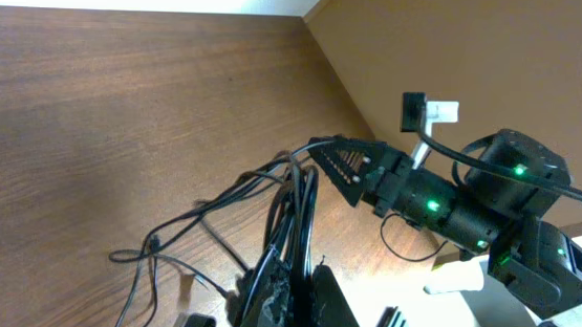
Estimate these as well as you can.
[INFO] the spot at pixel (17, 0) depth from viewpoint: 0.47m
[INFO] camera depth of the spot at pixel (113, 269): 0.41m
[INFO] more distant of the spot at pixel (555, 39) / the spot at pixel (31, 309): the spot at pixel (555, 39)
